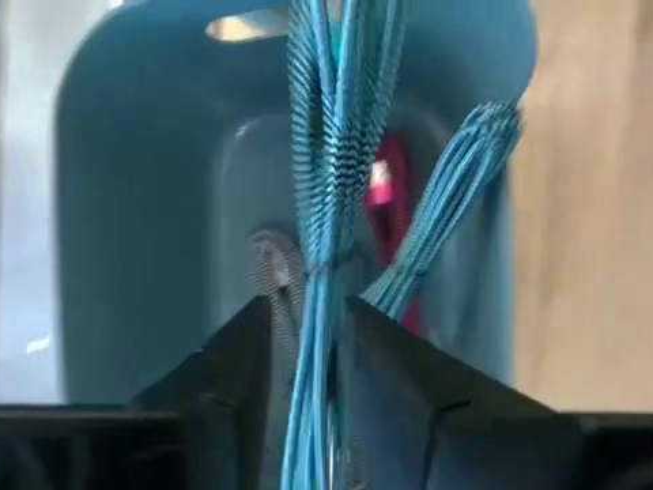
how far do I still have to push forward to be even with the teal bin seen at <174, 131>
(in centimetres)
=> About 15.7 cm along the axis.
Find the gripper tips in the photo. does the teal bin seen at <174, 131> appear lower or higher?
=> The teal bin seen at <174, 131> is higher in the photo.
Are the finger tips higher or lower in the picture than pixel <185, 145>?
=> In the picture, the finger tips appear lower than pixel <185, 145>.
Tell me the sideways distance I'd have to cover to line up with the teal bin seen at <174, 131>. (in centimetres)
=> Looks like 6.4 cm left.
